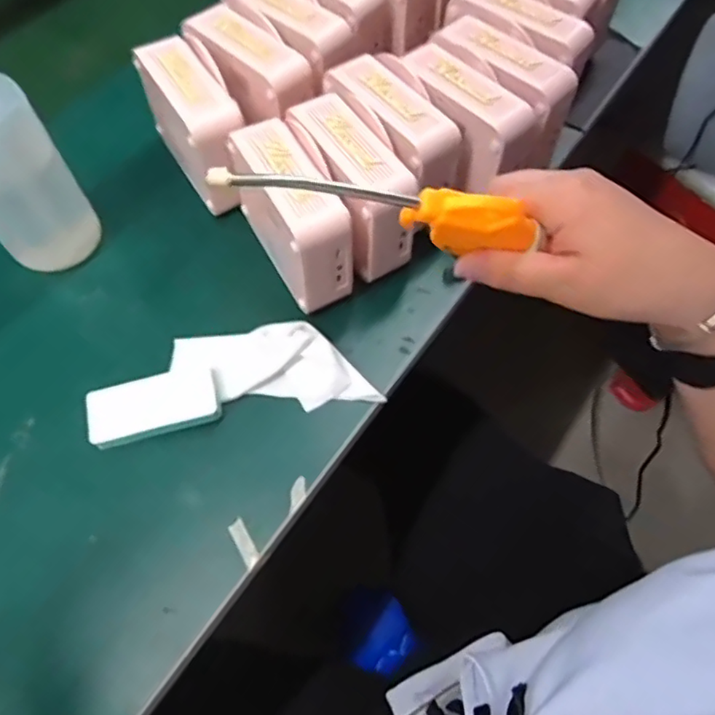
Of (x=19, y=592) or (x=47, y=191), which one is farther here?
(x=47, y=191)

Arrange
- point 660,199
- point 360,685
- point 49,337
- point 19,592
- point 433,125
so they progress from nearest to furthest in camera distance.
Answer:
point 19,592 < point 433,125 < point 49,337 < point 360,685 < point 660,199

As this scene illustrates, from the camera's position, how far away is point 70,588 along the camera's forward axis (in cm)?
37.9

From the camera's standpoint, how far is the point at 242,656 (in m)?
0.64

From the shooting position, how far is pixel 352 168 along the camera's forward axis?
1.362ft

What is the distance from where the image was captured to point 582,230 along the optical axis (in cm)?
30.1

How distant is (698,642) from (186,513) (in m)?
0.31

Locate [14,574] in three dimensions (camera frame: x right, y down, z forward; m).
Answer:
(-0.220, 0.139, 0.376)

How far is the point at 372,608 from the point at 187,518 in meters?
0.38

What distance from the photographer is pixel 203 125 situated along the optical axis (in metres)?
0.45

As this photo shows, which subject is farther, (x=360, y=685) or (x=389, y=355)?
(x=360, y=685)

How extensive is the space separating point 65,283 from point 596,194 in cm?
42.2

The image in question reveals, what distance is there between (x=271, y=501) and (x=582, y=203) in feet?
0.91

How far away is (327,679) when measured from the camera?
655 mm

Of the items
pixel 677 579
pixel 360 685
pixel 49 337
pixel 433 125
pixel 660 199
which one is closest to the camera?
pixel 677 579

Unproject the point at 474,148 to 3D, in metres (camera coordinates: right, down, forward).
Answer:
(0.091, -0.163, 0.455)

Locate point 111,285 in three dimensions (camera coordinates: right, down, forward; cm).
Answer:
(-21.5, -6.3, 51.3)

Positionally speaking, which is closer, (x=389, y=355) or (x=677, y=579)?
(x=677, y=579)

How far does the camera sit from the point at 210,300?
0.54 m

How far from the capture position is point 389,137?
43.6 cm

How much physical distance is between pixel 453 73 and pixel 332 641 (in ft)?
1.97

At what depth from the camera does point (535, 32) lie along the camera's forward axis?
0.49 meters

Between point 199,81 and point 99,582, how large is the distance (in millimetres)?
382
